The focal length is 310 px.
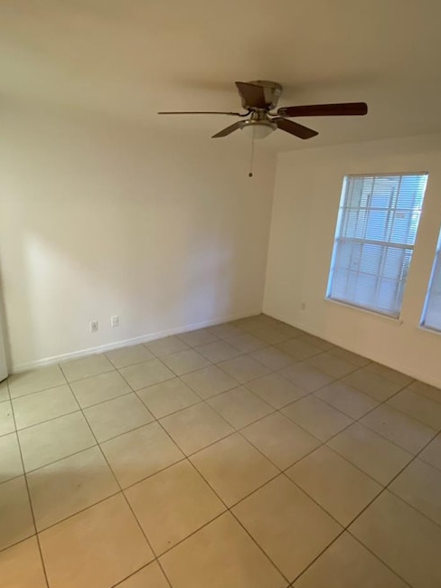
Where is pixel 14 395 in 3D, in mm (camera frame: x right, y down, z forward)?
(-1759, 864, 2669)

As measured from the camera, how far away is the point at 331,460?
2215 millimetres

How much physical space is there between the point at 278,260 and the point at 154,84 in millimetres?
2993

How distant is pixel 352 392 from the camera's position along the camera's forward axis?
3025 mm

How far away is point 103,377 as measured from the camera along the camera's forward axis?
3006 millimetres

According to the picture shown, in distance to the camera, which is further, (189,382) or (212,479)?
(189,382)

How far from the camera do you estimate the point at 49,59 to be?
5.65ft

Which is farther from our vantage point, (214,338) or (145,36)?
(214,338)

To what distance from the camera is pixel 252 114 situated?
6.60ft

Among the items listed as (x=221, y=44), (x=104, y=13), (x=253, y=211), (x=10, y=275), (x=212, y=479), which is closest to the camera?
(x=104, y=13)

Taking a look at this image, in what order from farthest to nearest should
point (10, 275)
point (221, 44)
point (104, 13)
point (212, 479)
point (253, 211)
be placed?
point (253, 211), point (10, 275), point (212, 479), point (221, 44), point (104, 13)

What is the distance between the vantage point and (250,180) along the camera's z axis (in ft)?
13.6

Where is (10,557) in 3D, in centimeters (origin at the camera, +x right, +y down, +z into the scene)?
(-100, 125, 152)

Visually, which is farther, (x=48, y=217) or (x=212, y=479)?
(x=48, y=217)

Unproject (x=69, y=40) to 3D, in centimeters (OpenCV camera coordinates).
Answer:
(-76, -127, 149)

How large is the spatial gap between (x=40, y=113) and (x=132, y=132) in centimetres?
82

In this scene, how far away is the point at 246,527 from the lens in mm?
1729

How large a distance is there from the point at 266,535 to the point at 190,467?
0.59m

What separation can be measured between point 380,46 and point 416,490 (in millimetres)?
2533

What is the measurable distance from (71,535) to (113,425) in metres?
0.80

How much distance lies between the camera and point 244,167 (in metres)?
4.03

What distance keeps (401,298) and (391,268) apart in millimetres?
334

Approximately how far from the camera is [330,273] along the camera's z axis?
13.0 feet
